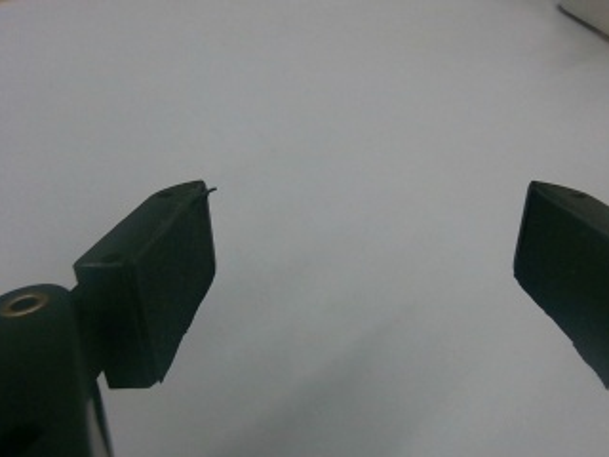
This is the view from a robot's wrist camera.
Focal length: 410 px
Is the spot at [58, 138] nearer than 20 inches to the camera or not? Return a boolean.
true

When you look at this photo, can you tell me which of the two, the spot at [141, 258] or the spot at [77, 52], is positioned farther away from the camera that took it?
the spot at [77, 52]

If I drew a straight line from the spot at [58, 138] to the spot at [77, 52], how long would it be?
3.1 inches

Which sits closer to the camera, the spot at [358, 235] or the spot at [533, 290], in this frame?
the spot at [533, 290]

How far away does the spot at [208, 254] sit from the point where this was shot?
4.0 inches

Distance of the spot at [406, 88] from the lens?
10.9 inches

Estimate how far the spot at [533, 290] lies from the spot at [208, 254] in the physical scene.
3.1 inches

